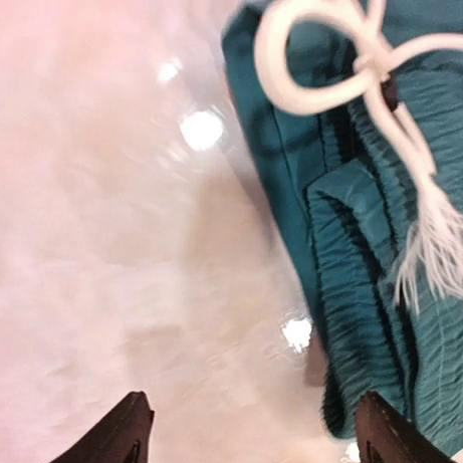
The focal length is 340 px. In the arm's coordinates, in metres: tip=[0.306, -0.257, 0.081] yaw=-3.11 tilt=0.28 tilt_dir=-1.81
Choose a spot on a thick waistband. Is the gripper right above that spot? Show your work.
Thick waistband: at (355, 301)
Where the gripper would land: (241, 319)
Offset right in the image ~ 0.048 m
Offset up in the image ~ 0.018 m
Image right, in the arm's axes = (cos(yaw), sin(yaw)) = (cos(-3.11), sin(-3.11)) = (-1.000, -0.032)
Image up, in the arm's axes = (-sin(yaw), cos(yaw)) = (0.032, -1.000)
Move = offset right * image right + offset up * image up = 0.048 * (-1.000, -0.032) + 0.018 * (0.032, -1.000) = (-0.047, -0.020) m
Goal = tip + move = (0.306, -0.257) + (-0.047, -0.020) = (0.259, -0.277) m
Length of the move = sqrt((-0.047)**2 + (-0.020)**2) = 0.051 m
Lined up (within 0.02 m)? 0.051 >= 0.02, so no
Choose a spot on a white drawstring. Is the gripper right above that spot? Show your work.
White drawstring: at (405, 151)
Where the gripper would land: (241, 319)
Offset right in the image ~ 0.049 m
Offset up in the image ~ 0.077 m
Image right, in the arm's axes = (cos(yaw), sin(yaw)) = (cos(-3.11), sin(-3.11)) = (-1.000, -0.032)
Image up, in the arm's axes = (-sin(yaw), cos(yaw)) = (0.032, -1.000)
Move = offset right * image right + offset up * image up = 0.049 * (-1.000, -0.032) + 0.077 * (0.032, -1.000) = (-0.047, -0.079) m
Goal = tip + move = (0.306, -0.257) + (-0.047, -0.079) = (0.259, -0.336) m
Length of the move = sqrt((-0.047)**2 + (-0.079)**2) = 0.092 m
Lined up (within 0.02 m)? 0.092 >= 0.02, so no
